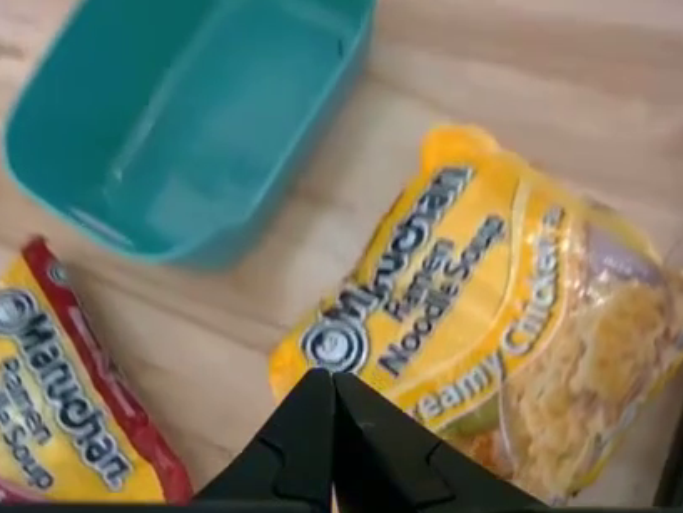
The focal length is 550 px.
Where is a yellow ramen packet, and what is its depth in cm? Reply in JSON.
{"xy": [510, 316], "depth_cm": 17.3}
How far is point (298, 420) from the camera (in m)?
0.080
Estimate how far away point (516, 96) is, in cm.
22.7
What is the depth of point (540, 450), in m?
0.166
